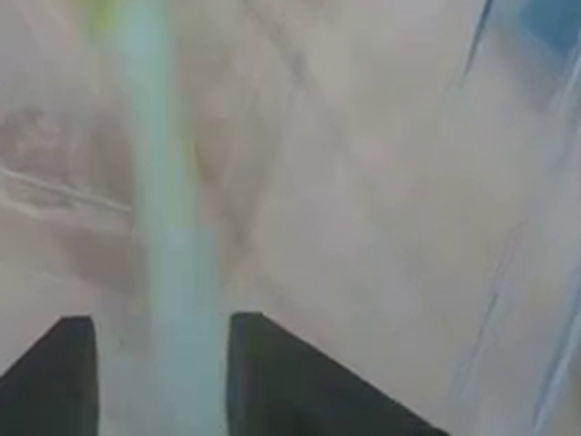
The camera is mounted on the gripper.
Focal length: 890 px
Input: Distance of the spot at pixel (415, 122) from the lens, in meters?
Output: 0.284 m
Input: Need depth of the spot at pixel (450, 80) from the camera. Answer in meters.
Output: 0.284 m
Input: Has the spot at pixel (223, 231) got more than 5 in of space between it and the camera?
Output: yes
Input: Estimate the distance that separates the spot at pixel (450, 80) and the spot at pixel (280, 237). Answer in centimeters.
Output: 6.9 cm
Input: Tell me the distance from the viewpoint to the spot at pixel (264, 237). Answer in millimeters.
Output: 283 mm
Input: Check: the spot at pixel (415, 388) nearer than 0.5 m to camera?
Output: yes
